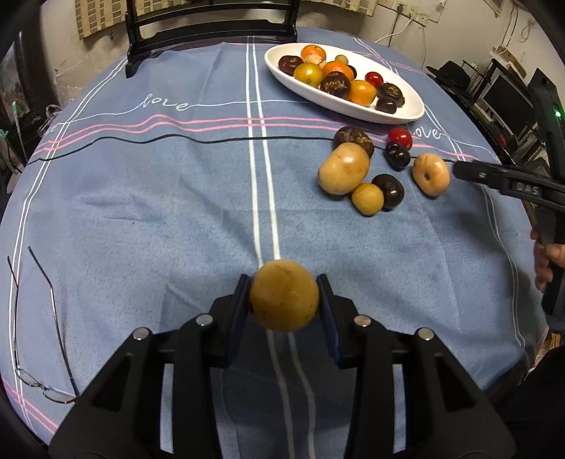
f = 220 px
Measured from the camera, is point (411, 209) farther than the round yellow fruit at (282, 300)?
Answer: yes
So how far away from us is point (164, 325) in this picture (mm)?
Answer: 112 mm
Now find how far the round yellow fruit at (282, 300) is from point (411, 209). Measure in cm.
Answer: 16.4 cm
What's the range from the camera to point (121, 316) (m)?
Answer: 0.107 m
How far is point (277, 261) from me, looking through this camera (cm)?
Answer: 11.3 cm
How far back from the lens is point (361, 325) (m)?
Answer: 0.072 m
